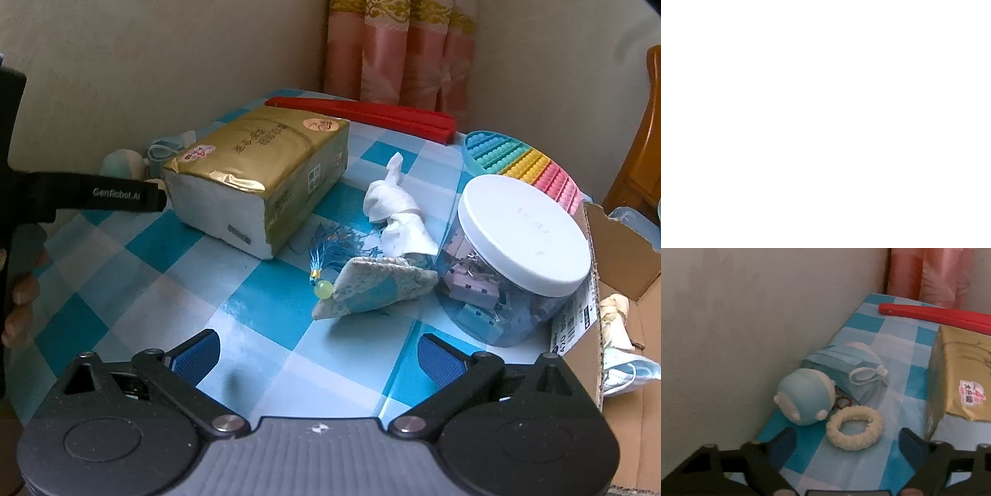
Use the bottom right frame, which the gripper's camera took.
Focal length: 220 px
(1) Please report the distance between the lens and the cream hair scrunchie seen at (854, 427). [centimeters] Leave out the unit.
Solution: 19.0
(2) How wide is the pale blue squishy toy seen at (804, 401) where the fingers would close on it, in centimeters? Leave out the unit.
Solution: 4.6
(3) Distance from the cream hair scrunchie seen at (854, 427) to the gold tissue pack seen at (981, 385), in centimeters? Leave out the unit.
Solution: 11.4
